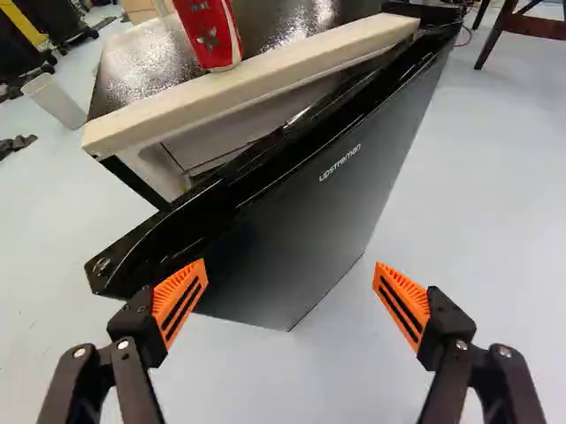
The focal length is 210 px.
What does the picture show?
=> A gripper with two orange fingers faces a tilted-looking black appliance with a pale bar and a red can on top, on a light floor.
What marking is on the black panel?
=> It has a light-coloured brand name that appears to read "Upstreman".
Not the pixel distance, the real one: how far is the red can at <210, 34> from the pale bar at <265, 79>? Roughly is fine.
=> Around 7 centimetres
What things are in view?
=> Red can, pale bar, black appliance, orange-tipped gripper, white bin, chair legs
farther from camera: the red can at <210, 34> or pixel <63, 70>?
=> Pixel <63, 70>
